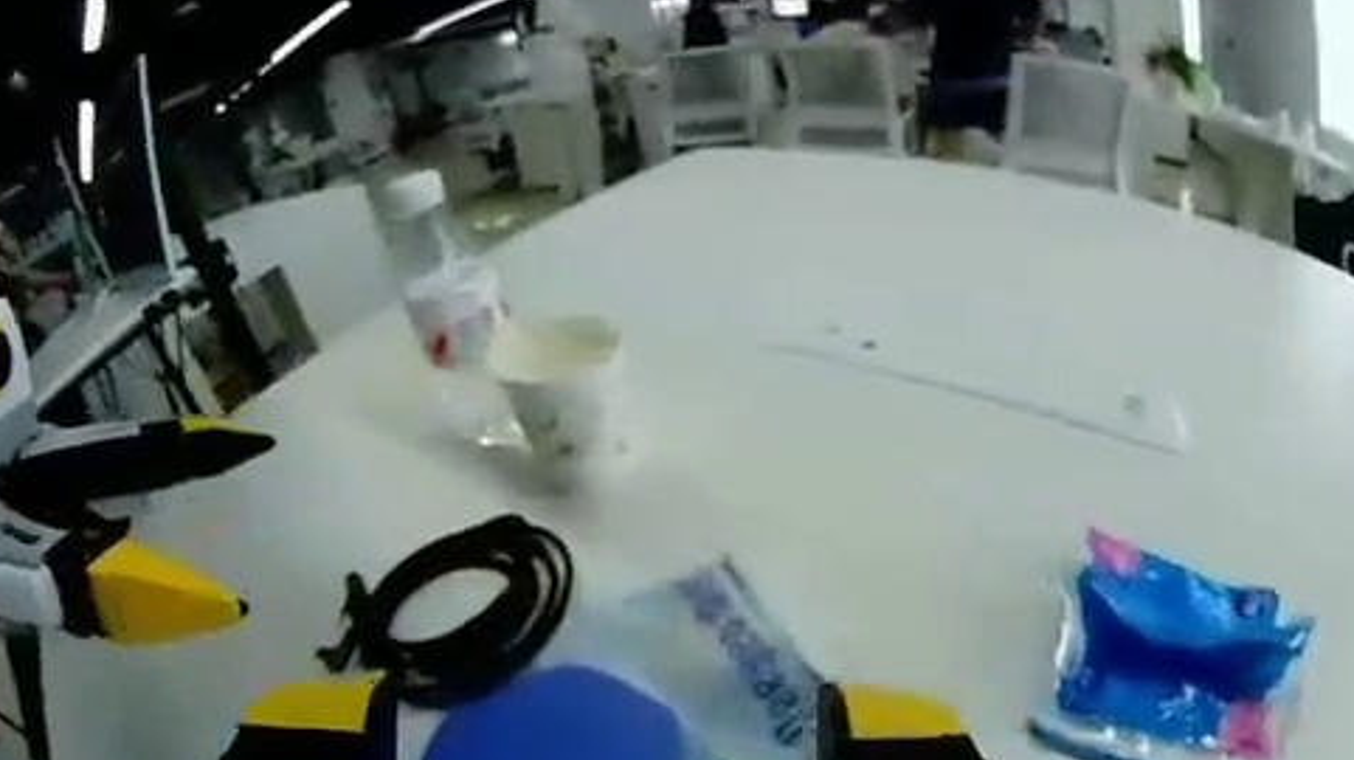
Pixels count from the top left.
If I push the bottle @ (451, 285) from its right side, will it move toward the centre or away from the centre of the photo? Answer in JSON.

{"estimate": "away from the centre"}

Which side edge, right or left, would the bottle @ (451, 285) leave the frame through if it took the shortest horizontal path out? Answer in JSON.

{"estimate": "left"}

